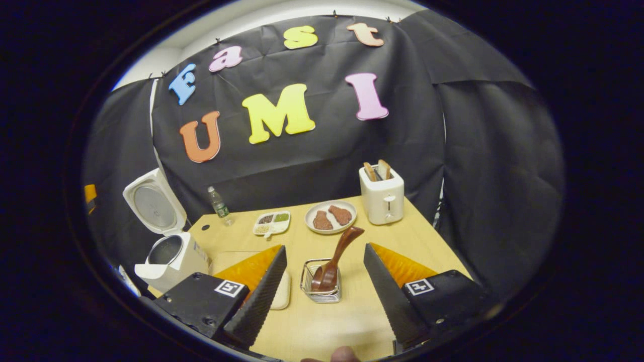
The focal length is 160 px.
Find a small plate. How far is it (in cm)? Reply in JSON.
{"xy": [323, 206], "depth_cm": 69.3}
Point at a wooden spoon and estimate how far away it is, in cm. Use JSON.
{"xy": [325, 278], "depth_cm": 27.7}
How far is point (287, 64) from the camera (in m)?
0.638
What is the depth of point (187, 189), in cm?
80.3
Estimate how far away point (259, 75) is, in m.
0.650
